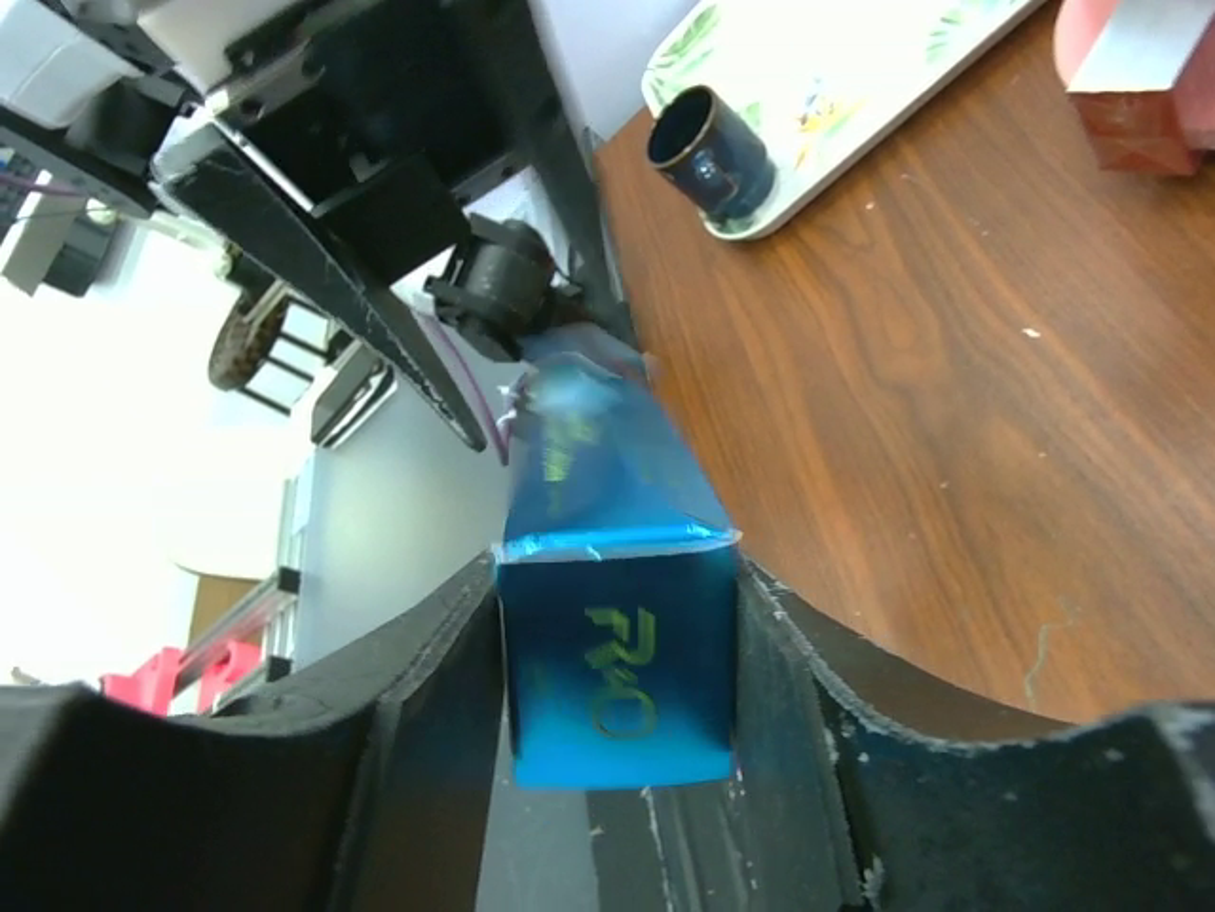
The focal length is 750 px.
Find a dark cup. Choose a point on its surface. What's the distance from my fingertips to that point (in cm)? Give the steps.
Where the fingertips would meet: pixel (615, 557), depth: about 14.9 cm
Dark cup: pixel (709, 156), depth: about 49.4 cm
Forward = object depth - fingertip depth = 49.4 - 14.9 = 34.5 cm
Right of the fingertips: about 5.9 cm
Down from the fingertips: about -22.4 cm
Distance = sqrt(forward^2 + right^2 + down^2) = sqrt(34.5^2 + 5.9^2 + (-22.4)^2) = 41.6 cm
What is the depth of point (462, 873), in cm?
10.2
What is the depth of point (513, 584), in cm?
12.2
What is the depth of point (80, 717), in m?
0.04
